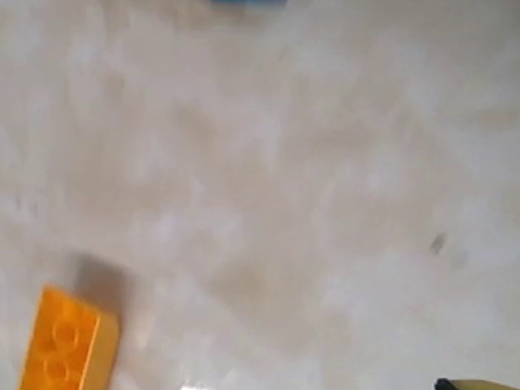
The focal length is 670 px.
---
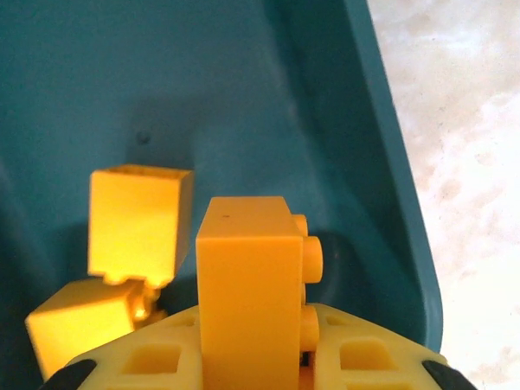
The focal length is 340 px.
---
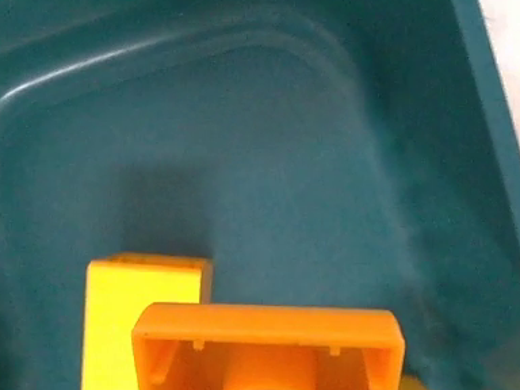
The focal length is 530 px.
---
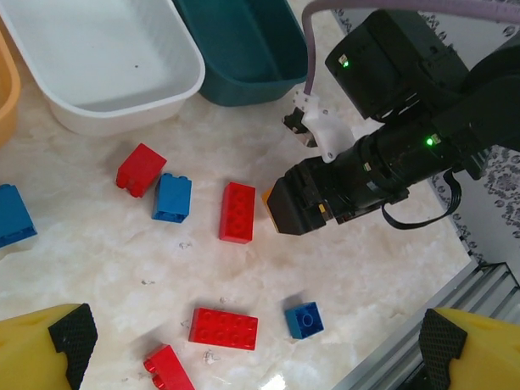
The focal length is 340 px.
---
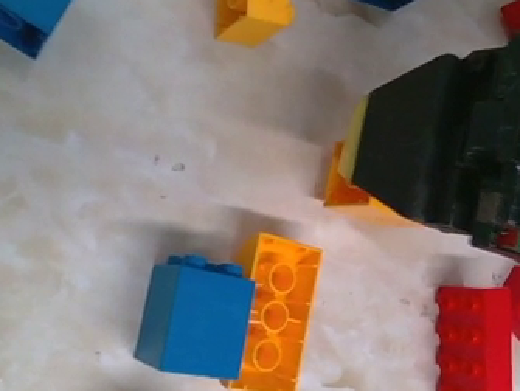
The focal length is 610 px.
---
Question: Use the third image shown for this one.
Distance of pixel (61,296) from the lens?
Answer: 0.177 m

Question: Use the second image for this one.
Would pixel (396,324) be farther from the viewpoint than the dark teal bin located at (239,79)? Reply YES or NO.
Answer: NO

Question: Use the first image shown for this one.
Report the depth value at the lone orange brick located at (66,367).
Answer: 0.270 m

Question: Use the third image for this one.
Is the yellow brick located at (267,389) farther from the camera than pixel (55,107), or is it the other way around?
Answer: Pixel (55,107)

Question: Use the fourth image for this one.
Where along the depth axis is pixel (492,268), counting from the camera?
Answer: 0.595 m

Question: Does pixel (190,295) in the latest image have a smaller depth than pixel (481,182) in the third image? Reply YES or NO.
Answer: NO

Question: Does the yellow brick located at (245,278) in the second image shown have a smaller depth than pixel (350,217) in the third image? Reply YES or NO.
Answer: YES

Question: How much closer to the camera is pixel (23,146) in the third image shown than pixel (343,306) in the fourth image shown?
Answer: 0.236 m

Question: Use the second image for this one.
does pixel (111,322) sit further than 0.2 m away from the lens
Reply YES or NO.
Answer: NO

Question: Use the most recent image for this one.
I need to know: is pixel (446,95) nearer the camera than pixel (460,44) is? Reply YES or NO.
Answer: YES

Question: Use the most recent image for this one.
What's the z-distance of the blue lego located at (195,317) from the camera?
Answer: 0.222 m

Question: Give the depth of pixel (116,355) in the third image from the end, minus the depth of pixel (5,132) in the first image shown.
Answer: -0.159 m

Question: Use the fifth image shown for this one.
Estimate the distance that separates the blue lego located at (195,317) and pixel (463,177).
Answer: 0.106 m

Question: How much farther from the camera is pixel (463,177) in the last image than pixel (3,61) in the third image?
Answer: 0.040 m

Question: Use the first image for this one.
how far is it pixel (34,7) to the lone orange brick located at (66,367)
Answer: 0.162 m

